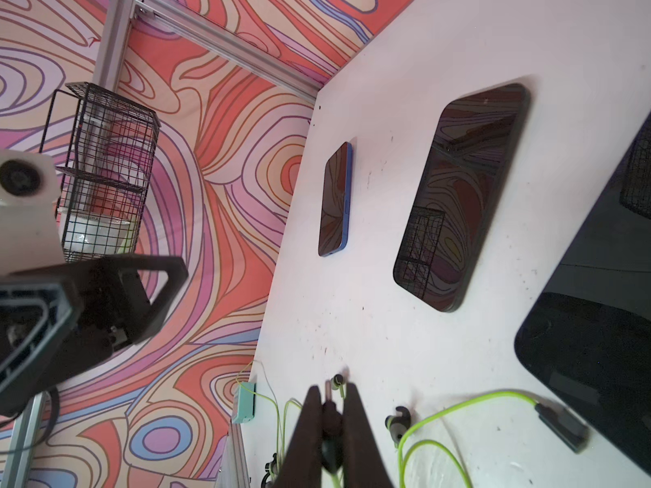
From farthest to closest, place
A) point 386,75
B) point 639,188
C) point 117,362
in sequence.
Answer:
point 117,362, point 386,75, point 639,188

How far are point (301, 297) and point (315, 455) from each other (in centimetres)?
38.7

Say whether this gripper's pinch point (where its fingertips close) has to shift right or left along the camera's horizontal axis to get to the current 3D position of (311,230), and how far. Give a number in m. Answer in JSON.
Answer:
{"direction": "left", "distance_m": 0.027}

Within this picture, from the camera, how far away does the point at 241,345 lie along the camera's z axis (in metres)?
0.664

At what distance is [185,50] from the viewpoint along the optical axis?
0.561 meters

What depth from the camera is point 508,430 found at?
0.144 metres

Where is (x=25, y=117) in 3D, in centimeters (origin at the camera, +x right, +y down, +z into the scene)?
(-50.4, -19.9, 47.7)

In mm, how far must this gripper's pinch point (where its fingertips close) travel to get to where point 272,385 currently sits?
430

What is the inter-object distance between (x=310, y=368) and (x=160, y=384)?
433 mm

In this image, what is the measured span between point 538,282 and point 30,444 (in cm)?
80.9

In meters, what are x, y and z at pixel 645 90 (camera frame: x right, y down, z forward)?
(0.150, -0.067, 0.122)

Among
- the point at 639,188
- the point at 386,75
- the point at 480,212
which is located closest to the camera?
the point at 639,188

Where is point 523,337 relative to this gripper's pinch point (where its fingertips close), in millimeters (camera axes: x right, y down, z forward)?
(102, -4, 47)

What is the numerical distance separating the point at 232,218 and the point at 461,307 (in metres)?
0.543

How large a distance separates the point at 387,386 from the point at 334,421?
178 mm

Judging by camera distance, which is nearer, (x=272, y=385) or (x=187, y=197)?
(x=272, y=385)

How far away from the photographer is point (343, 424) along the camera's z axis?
7.3cm

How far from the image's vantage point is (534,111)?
167 mm

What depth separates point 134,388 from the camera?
589mm

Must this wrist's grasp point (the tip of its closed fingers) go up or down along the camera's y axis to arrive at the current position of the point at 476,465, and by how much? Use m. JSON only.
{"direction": "down", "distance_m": 0.069}

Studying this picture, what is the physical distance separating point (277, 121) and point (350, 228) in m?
0.407

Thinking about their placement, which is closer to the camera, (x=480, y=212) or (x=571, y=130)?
(x=571, y=130)

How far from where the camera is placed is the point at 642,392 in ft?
0.333

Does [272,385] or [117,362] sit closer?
[272,385]

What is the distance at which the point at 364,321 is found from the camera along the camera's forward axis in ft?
0.918

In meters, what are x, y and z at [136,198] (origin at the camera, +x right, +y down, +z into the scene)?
(-0.334, -0.075, 0.499)

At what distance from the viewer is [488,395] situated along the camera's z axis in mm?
155
